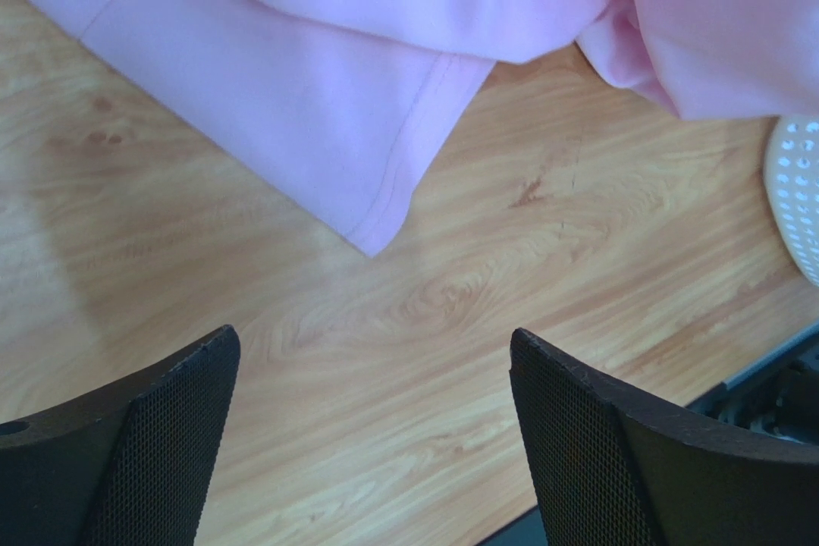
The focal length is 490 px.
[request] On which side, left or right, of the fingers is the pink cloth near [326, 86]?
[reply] Left
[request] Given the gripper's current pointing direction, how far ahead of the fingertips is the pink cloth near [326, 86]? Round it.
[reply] 10cm
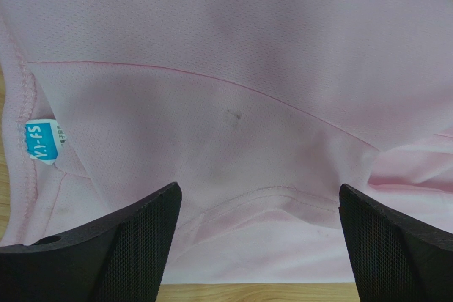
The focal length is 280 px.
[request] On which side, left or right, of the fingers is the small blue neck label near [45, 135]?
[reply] Left
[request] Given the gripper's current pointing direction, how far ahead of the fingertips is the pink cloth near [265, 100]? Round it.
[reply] 5cm
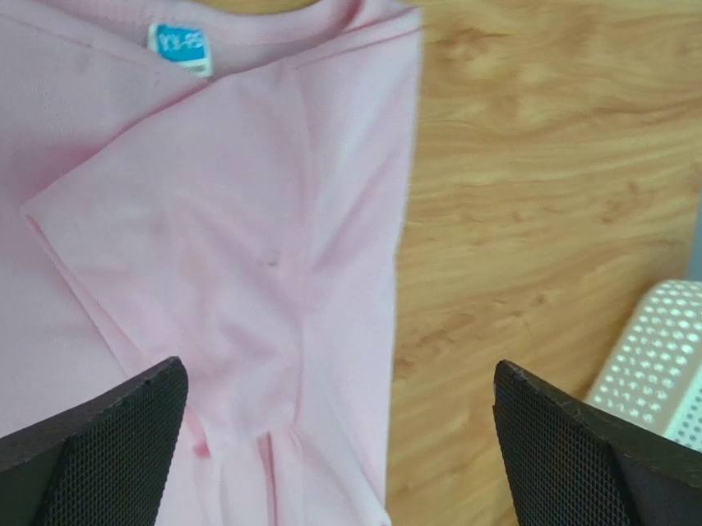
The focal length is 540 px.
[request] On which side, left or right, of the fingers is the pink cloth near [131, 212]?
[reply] Left
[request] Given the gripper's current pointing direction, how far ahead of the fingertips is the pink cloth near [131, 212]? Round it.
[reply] 9cm
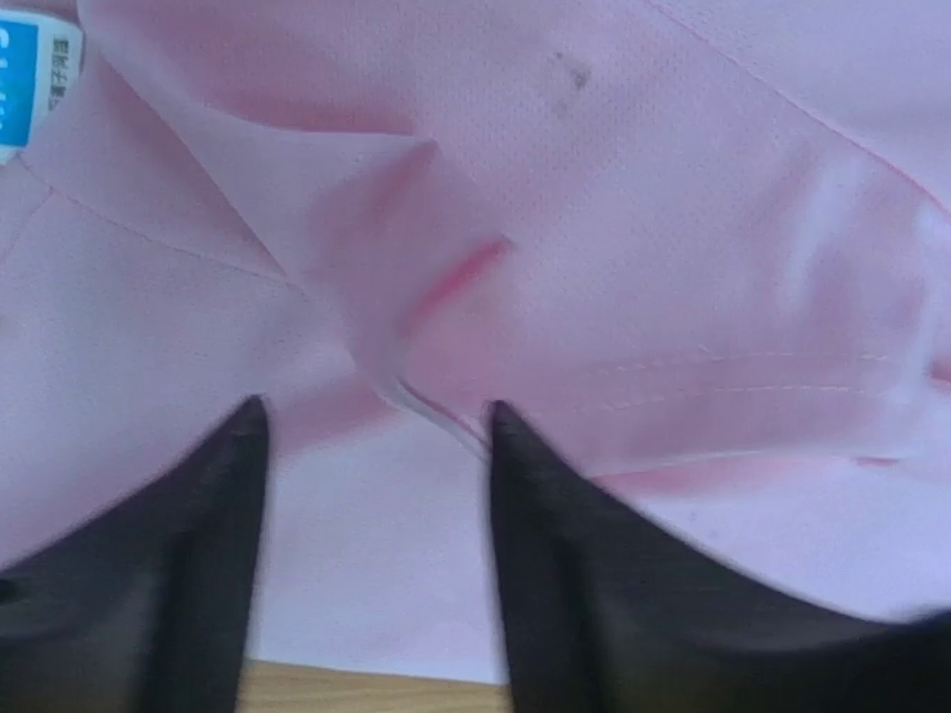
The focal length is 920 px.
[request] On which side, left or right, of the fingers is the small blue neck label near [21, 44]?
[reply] Left
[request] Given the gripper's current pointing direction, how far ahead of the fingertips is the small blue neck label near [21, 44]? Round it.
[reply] 5cm
